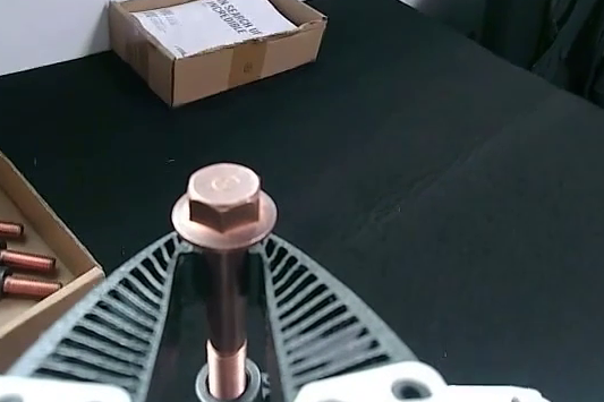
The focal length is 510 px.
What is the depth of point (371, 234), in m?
0.441
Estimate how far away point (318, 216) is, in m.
0.445
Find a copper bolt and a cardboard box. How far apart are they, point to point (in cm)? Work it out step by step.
Copper bolt: pixel (224, 213), depth: about 11.4 cm
Cardboard box: pixel (187, 78), depth: about 51.3 cm
Offset across the image: about 10.7 cm
Depth offset = 51.3 - 11.4 = 39.9 cm
Distance = sqrt(offset across the image^2 + depth offset^2) = sqrt(10.7^2 + 39.9^2) = 41.3 cm
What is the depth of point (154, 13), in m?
0.562
